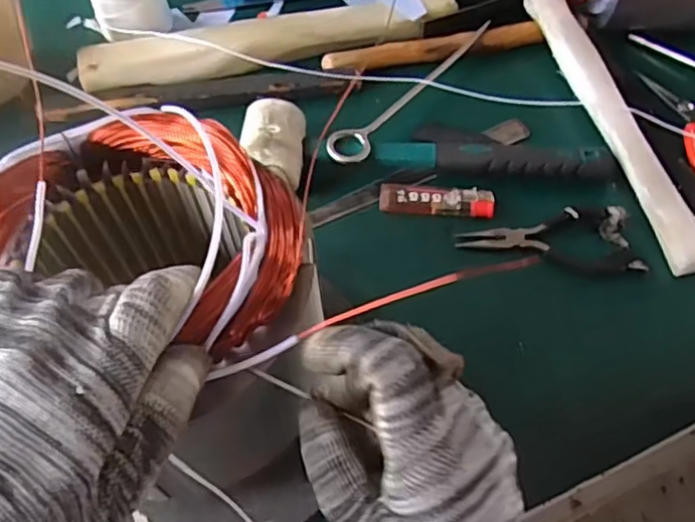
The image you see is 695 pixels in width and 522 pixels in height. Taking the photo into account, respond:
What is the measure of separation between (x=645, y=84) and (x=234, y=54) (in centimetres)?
35.6

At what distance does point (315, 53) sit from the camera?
57.3 centimetres

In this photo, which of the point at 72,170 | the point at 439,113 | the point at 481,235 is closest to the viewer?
the point at 72,170

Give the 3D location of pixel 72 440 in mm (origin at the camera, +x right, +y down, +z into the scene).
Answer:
(-82, 54, 199)

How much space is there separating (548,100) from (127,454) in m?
0.45

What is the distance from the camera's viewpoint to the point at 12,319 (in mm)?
221

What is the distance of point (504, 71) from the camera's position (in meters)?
0.56

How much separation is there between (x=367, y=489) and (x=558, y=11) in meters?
0.47

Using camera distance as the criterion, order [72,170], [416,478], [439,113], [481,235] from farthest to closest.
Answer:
1. [439,113]
2. [481,235]
3. [72,170]
4. [416,478]

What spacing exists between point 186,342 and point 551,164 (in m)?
0.33

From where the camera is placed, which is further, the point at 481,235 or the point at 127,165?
the point at 481,235

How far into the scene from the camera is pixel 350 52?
55.5cm

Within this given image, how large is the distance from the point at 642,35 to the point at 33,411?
0.59 metres

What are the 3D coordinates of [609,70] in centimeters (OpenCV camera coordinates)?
(22.4, -16.3, 52.1)

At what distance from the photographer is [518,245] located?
0.45m

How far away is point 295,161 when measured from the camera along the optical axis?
1.564ft

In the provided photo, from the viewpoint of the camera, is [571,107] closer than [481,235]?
No

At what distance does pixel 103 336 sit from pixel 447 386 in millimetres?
120

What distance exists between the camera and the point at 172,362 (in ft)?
0.75

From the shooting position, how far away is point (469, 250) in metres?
0.46

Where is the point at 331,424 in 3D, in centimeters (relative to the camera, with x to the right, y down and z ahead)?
(-0.6, 6.4, 25.1)

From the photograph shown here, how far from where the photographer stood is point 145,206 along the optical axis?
334 mm
